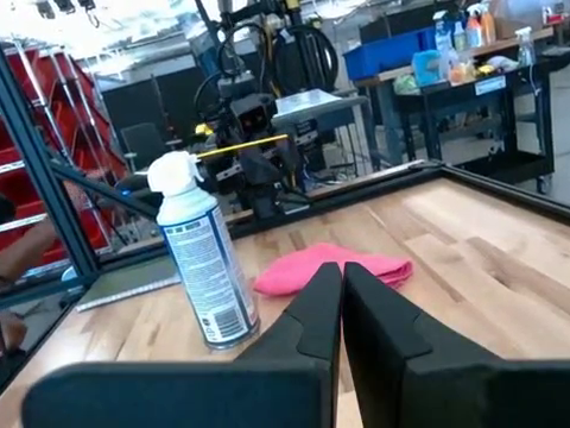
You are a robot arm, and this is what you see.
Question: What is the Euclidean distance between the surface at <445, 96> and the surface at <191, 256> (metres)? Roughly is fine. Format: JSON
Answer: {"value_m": 2.22}

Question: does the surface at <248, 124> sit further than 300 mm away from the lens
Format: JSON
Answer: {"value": true}

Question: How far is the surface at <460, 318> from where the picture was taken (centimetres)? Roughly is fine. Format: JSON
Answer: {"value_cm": 37}

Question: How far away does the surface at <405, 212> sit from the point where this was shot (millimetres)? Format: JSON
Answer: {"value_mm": 664}

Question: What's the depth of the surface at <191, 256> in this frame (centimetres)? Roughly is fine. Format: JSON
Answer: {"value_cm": 40}

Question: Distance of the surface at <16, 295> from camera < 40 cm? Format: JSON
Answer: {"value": false}

